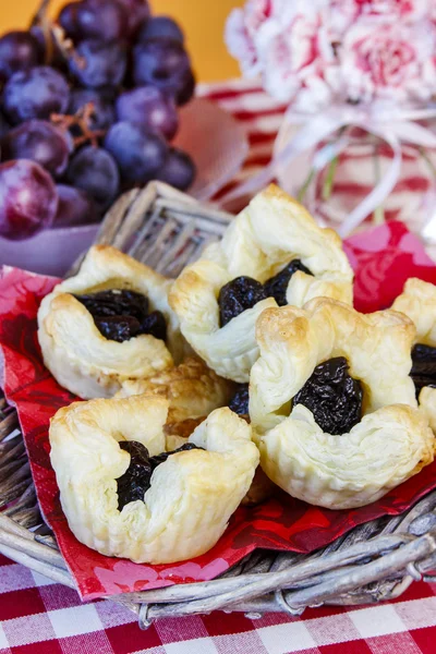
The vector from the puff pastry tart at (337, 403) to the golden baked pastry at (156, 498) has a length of 0.064 m.
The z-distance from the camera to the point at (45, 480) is 0.430 m.
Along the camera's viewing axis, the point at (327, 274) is 0.465 m out.
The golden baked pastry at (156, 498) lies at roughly 0.399 m from the camera.
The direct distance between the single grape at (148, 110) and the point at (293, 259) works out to 0.140 m.
